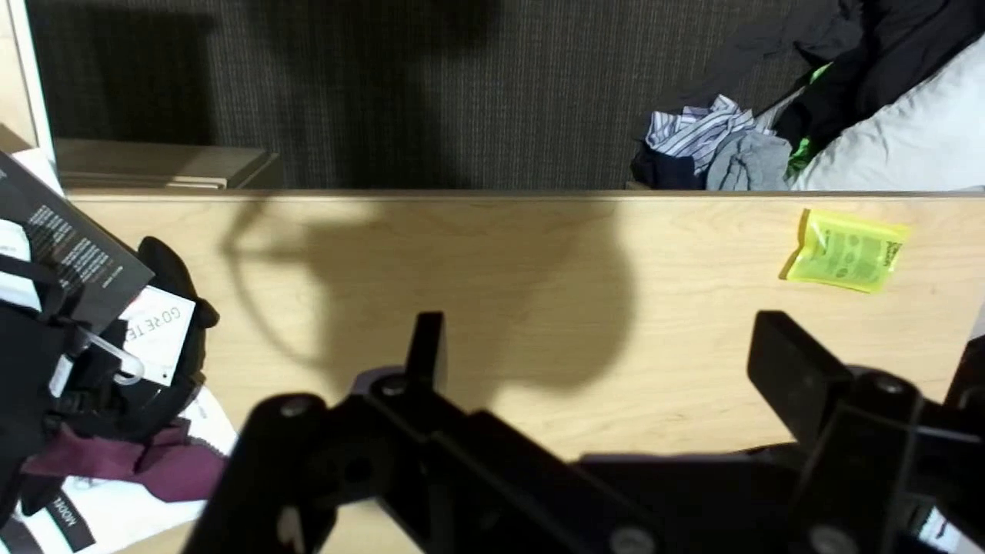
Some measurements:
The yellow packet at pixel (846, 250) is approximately 0.061 metres in width.
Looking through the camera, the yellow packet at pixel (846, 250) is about 0.459 metres away.
